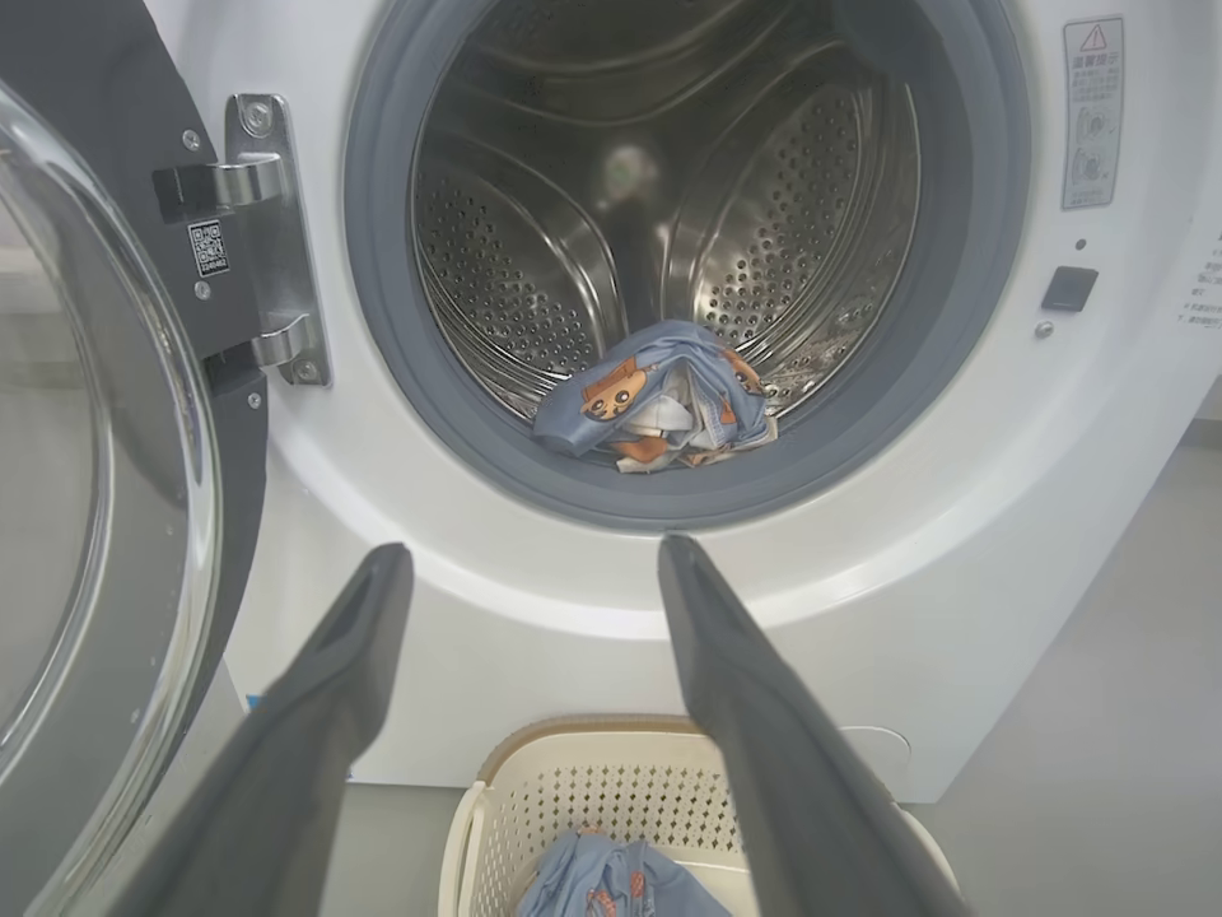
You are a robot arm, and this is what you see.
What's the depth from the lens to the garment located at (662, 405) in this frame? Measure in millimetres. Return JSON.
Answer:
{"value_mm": 404}
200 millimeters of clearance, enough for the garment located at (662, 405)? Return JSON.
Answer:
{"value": true}
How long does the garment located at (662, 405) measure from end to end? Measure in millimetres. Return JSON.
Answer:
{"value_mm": 146}
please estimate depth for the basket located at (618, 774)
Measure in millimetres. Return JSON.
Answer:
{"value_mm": 490}
